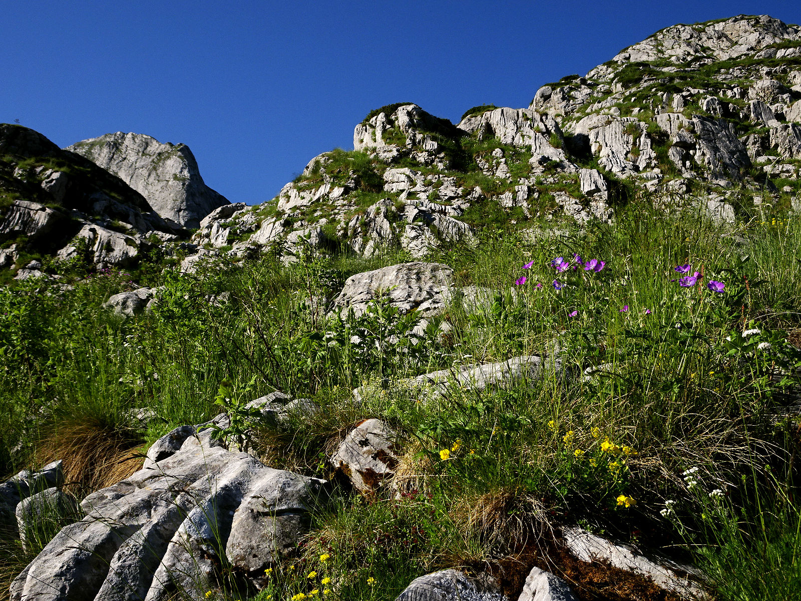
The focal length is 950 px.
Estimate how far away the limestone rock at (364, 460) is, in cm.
210.0
